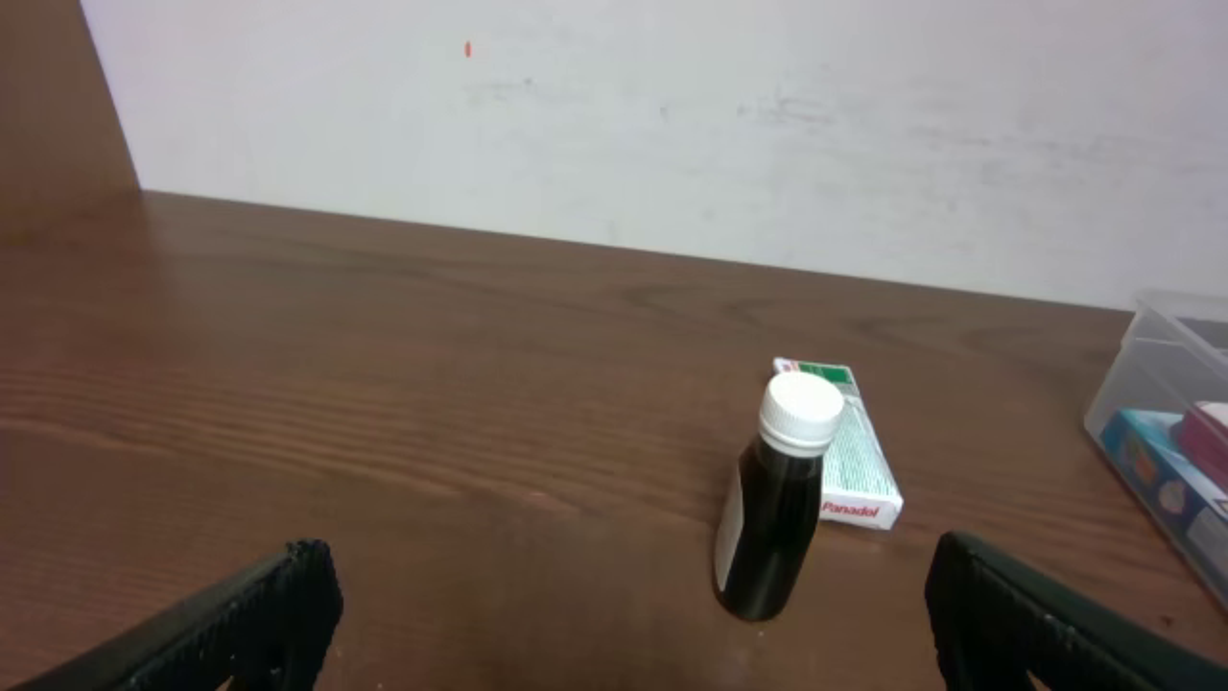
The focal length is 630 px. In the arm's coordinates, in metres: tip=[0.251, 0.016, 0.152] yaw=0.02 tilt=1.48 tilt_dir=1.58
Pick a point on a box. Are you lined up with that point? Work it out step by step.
Box: pixel (1154, 421)
Spot straight below the gripper: below the image
Gap right in the image ≈ 0.338 m
Gap up in the image ≈ 0.230 m
Image right, in the arm's axes = (cos(yaw), sin(yaw)) = (cos(0.02), sin(0.02)) = (1.000, 0.020)
Image up, in the arm's axes = (-sin(yaw), cos(yaw)) = (-0.020, 1.000)
Move = gap right × image right + gap up × image up = 0.338 × (1.000, 0.020) + 0.230 × (-0.020, 1.000) = (0.333, 0.237) m
Goal = tip + move = (0.251, 0.016) + (0.333, 0.237) = (0.584, 0.253) m
Distance to move = √(0.333² + 0.237²) = 0.409 m
Lined up (within 0.02 m)? 0.409 ≥ 0.02, so no
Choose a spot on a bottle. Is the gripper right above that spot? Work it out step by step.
Bottle: pixel (770, 519)
Spot straight below the gripper: below the image
Gap right in the image ≈ 0.072 m
Gap up in the image ≈ 0.112 m
Image right, in the arm's axes = (cos(yaw), sin(yaw)) = (cos(0.02), sin(0.02)) = (1.000, 0.020)
Image up, in the arm's axes = (-sin(yaw), cos(yaw)) = (-0.020, 1.000)
Move = gap right × image right + gap up × image up = 0.072 × (1.000, 0.020) + 0.112 × (-0.020, 1.000) = (0.070, 0.113) m
Goal = tip + move = (0.251, 0.016) + (0.070, 0.113) = (0.321, 0.129) m
Distance to move = √(0.070² + 0.113²) = 0.133 m
Lined up (within 0.02 m)? 0.133 ≥ 0.02, so no
